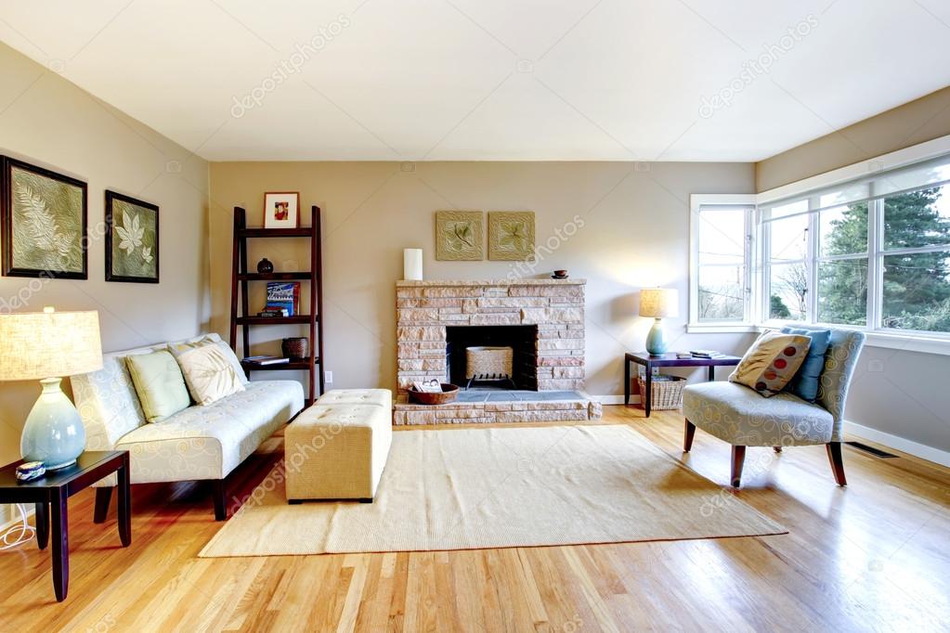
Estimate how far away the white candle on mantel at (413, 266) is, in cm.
429.3
